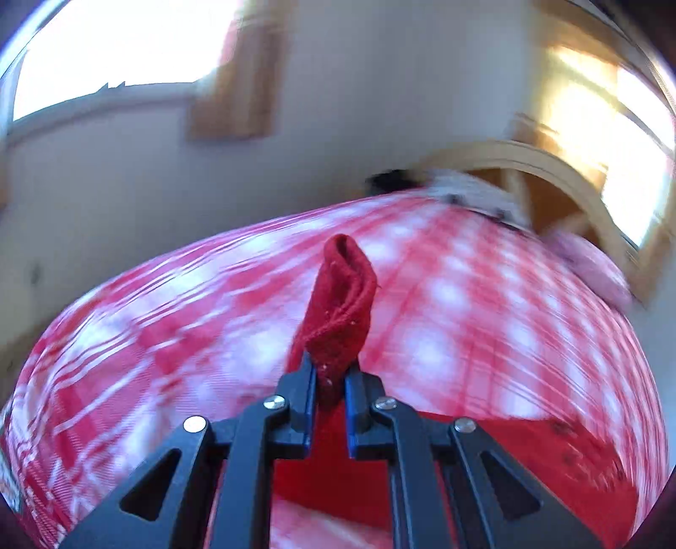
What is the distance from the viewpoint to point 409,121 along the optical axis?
151.4 cm

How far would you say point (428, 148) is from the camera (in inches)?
60.33

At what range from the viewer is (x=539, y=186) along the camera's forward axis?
1.137 meters

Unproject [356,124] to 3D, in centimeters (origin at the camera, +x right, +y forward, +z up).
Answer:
(18.9, 155.3, 114.4)

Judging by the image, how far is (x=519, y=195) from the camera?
1250mm

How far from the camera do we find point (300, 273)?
405 millimetres

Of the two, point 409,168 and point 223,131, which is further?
point 409,168

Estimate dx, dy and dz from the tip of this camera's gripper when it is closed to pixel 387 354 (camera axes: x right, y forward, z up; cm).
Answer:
(7.1, 17.7, -4.6)

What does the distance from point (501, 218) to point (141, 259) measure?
5.604 ft

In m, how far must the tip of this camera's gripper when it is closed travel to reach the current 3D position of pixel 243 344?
0.172

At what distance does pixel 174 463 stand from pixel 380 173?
6.683ft

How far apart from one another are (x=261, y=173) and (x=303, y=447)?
136.1 centimetres

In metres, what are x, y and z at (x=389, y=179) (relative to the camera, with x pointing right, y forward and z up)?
(0.392, 1.577, 0.716)

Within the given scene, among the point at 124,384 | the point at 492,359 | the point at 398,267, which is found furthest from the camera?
the point at 398,267

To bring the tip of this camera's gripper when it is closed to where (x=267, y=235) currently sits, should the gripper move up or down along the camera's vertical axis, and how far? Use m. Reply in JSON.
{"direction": "up", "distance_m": 0.136}

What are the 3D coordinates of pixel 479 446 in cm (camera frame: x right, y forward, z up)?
(4.1, 5.3, -4.4)

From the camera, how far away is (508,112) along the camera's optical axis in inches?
43.02

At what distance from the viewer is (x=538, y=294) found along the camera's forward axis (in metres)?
0.554

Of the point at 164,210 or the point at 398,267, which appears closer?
the point at 398,267

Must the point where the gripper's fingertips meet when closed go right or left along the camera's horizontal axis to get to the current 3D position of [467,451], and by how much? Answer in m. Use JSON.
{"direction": "right", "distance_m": 0.037}

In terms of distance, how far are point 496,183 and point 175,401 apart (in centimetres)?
183.7

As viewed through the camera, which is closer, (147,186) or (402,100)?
(147,186)

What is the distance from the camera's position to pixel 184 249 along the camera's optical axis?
0.400m

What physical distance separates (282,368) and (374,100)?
2.005 metres

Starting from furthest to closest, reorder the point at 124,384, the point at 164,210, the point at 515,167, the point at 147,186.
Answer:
the point at 515,167 > the point at 164,210 > the point at 147,186 > the point at 124,384

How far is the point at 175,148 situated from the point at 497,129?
1.833 metres

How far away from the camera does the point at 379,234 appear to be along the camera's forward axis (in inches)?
23.51
